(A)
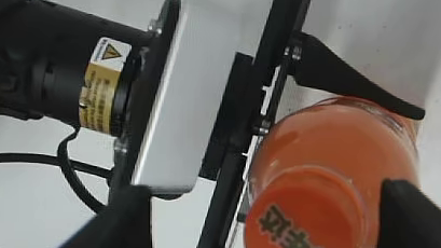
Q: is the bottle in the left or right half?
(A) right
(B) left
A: A
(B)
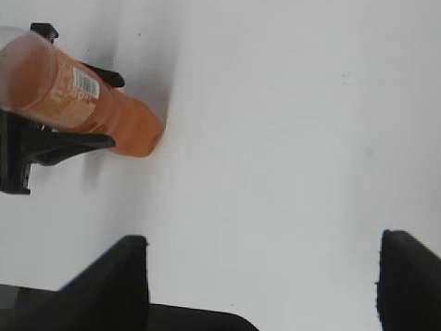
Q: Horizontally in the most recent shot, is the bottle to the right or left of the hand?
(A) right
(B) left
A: B
